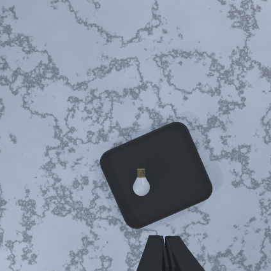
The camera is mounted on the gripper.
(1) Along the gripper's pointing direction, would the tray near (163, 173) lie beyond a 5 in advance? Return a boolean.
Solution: True
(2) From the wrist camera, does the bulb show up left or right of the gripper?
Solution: Left
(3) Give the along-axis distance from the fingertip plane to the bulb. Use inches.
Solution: 7 in
